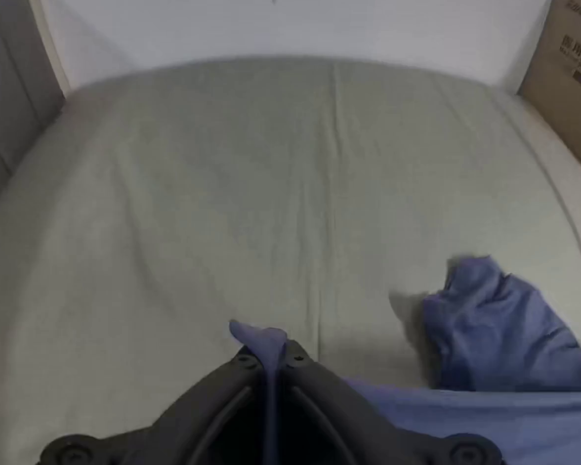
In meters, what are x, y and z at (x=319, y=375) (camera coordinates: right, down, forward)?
(0.010, 0.045, 0.082)

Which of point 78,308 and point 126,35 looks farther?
point 126,35

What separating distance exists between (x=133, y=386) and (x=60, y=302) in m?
0.140

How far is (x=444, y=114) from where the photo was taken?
1.690ft

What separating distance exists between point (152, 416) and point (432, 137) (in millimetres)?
570

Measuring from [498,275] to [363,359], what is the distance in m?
0.198

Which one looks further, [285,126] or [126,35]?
[126,35]

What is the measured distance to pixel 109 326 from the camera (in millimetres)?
238

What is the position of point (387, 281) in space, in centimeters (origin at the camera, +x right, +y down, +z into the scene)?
(10.4, 5.3, 28.8)

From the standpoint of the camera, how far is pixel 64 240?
0.959 feet

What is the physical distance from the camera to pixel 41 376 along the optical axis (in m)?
0.193

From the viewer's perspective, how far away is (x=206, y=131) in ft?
1.397

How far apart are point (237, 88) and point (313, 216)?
0.360 meters

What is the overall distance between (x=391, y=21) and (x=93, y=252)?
829 millimetres

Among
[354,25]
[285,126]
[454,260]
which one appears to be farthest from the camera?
[354,25]

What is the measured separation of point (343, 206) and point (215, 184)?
168mm

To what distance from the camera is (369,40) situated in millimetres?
624

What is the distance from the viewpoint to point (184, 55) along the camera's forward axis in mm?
607

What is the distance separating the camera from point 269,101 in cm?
48.6

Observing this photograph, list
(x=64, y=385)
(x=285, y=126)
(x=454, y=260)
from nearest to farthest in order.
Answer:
(x=64, y=385), (x=454, y=260), (x=285, y=126)

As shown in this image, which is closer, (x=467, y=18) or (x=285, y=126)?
(x=285, y=126)

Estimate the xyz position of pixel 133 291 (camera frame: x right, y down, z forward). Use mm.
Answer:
(-165, 64, 262)

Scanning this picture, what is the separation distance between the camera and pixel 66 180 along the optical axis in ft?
1.173
